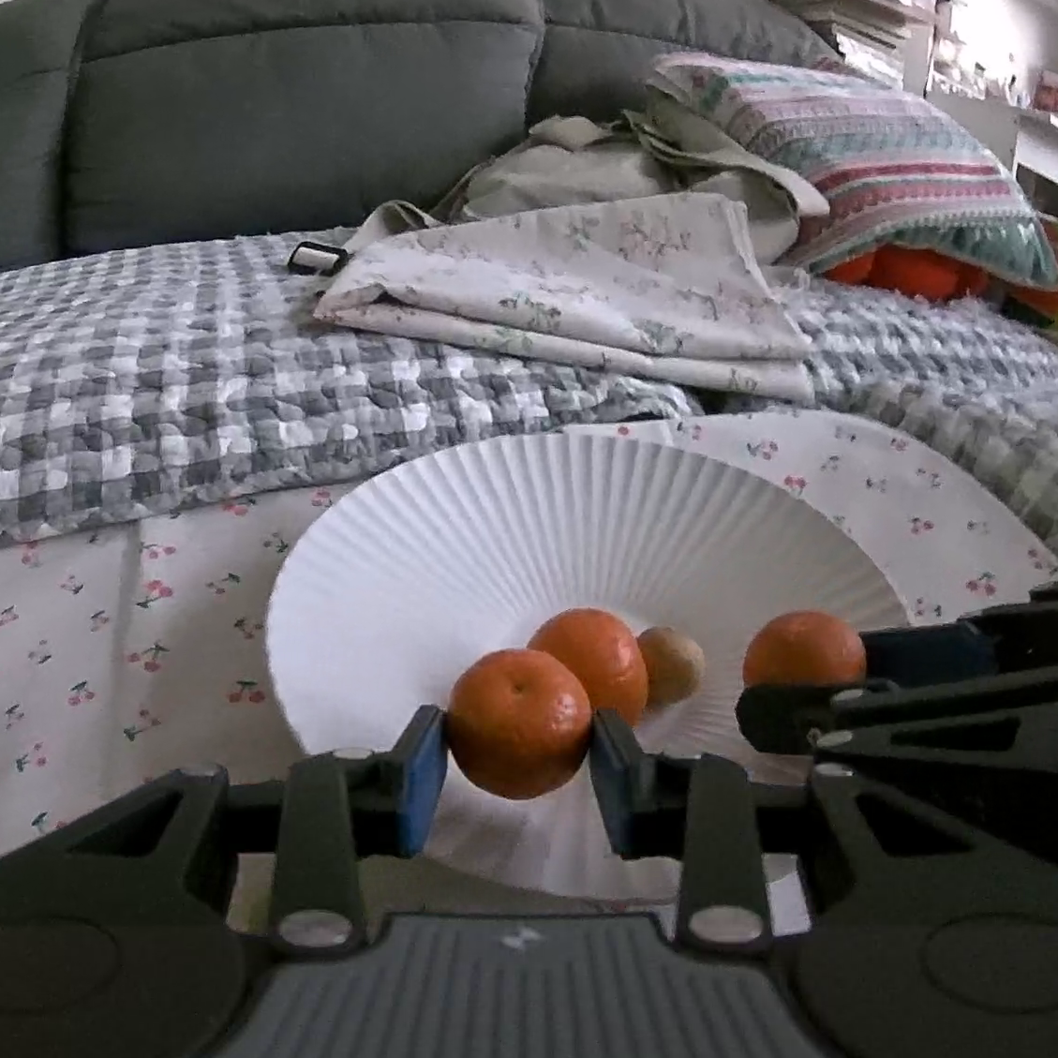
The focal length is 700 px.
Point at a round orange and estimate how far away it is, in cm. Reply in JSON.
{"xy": [520, 723], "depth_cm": 14.2}
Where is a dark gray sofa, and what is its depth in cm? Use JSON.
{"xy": [305, 70], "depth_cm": 63.9}
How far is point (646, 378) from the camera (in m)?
0.396
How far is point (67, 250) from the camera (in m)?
0.651
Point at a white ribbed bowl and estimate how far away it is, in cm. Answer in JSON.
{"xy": [436, 529], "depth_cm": 27.0}
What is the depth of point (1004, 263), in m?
0.537
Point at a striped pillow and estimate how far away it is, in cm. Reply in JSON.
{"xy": [886, 155], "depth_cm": 49.6}
